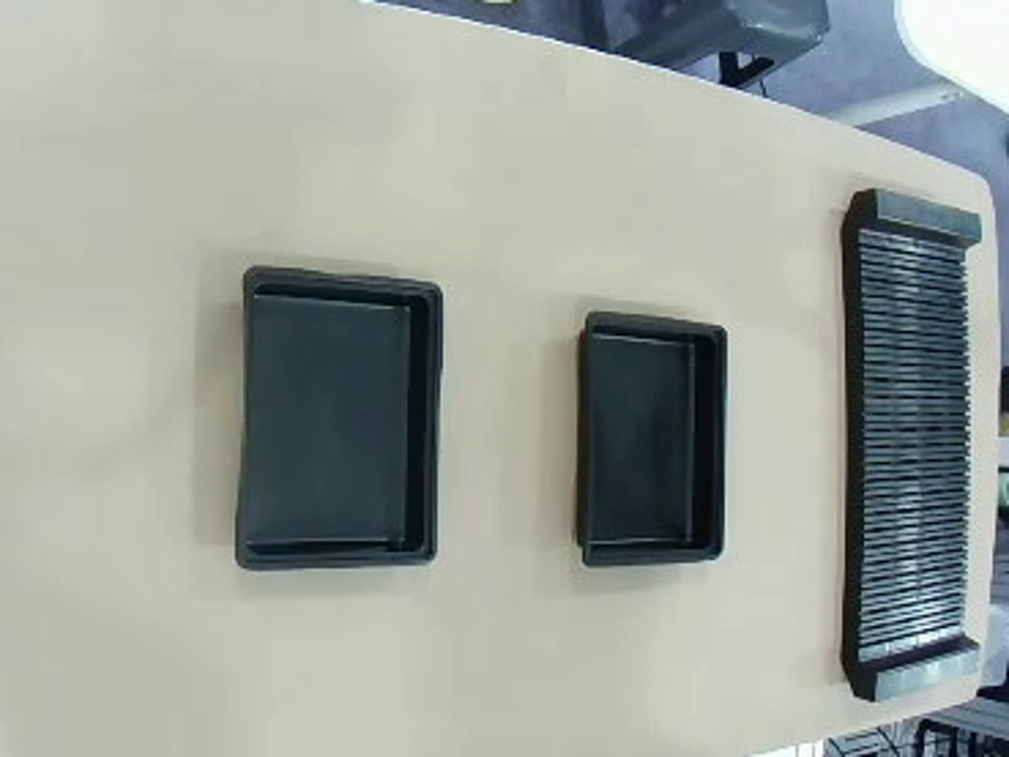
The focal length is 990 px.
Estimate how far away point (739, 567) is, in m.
0.826
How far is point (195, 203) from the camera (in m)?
0.604
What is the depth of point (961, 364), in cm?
91.6
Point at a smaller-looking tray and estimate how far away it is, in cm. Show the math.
Location: (649, 485)
Edge pixels: (649, 562), (654, 319)
Apparent size = √((654 − 649)² + (562 − 319)²) = 243 px
Physical size ≈ 18.8 cm
Depth = focal length × physical size / apparent size = 990 × 18.8 / 243 = 76.6 cm
